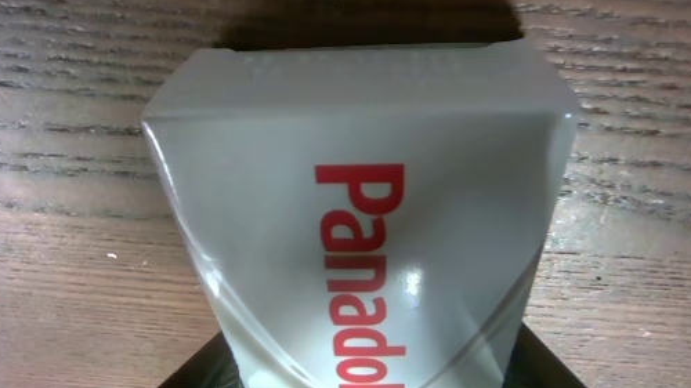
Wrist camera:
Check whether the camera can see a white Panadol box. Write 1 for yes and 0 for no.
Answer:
1
